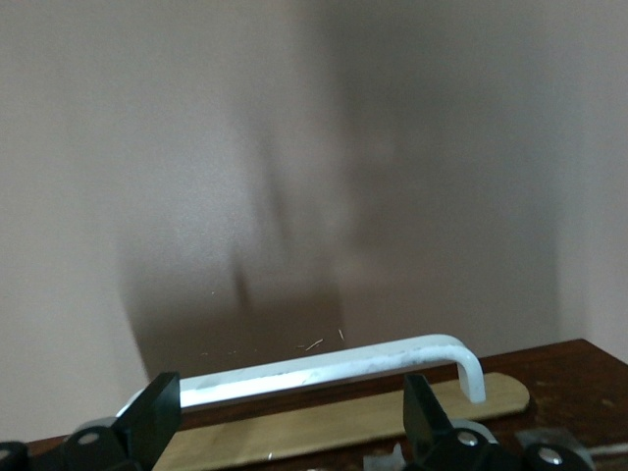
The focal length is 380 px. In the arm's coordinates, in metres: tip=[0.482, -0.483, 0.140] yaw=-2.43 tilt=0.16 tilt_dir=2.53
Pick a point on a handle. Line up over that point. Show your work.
Handle: pixel (324, 369)
Spot straight below the gripper: (293, 380)
Offset right in the picture ~ 0.014 m
Offset up in the picture ~ 0.004 m
Picture right, in the arm's axes = (cos(yaw), sin(yaw)) = (cos(-2.43), sin(-2.43)) = (-0.757, -0.653)
Picture up, in the arm's axes = (-sin(yaw), cos(yaw)) = (0.653, -0.757)
Move = offset right * picture right + offset up * picture up = 0.014 * (-0.757, -0.653) + 0.004 * (0.653, -0.757) = (-0.008, -0.012) m
Goal = tip + move = (0.482, -0.483) + (-0.008, -0.012) = (0.474, -0.495) m
Distance to move = sqrt((-0.008)**2 + (-0.012)**2) = 0.014 m
Lined up to begin with (within 0.02 m)? 0.014 < 0.02, so yes
